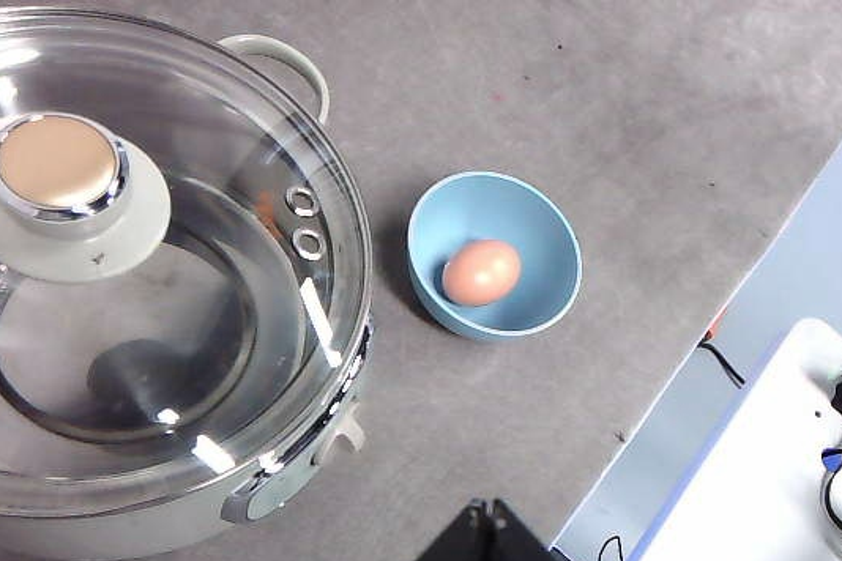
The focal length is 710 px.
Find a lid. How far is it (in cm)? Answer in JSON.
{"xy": [237, 314], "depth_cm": 39.6}
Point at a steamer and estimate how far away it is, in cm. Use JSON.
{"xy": [160, 528], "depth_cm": 32.5}
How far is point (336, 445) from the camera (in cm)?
37.6
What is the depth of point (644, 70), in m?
0.634
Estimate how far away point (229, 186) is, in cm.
39.4
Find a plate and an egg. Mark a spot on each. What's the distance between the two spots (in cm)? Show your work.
Plate: at (546, 237), depth ≈ 49.9 cm
Egg: at (483, 270), depth ≈ 47.8 cm
Offset in the image plane ≈ 5.1 cm
Depth offset = 49.9 − 47.8 = 2.1 cm
Total distance = √(offset in the image plane² + depth offset²) = √(5.1² + 2.1²) = 5.5 cm
